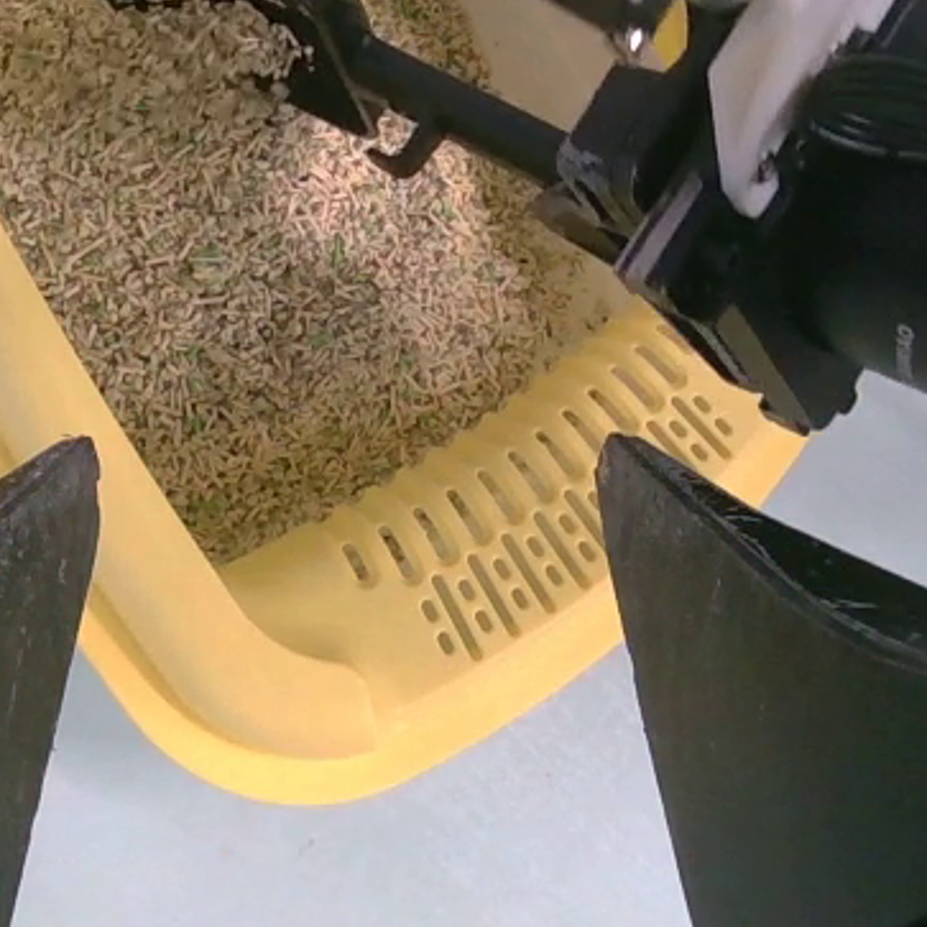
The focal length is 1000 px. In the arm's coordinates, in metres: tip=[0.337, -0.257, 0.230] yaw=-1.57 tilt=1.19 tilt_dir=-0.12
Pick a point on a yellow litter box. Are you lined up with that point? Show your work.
Yellow litter box: at (317, 667)
Going straight down, the gripper lands at: (185, 563)
Offset right in the picture ≈ 0.024 m
Offset up in the picture ≈ -0.032 m
Picture right, in the arm's axes = (cos(yaw), sin(yaw)) = (cos(-1.57), sin(-1.57)) = (0.001, -1.000)
Picture up, in the arm's axes = (-sin(yaw), cos(yaw)) = (1.000, 0.001)
Move = offset right × picture right + offset up × picture up = 0.024 × (0.001, -1.000) + (-0.032) × (1.000, 0.001) = (-0.032, -0.024) m
Goal = tip + move = (0.337, -0.257) + (-0.032, -0.024) = (0.305, -0.281) m
Length of the move = √((-0.032)² + (-0.024)²) = 0.040 m
Lined up (within 0.02 m)? 0.040 ≥ 0.02, so no
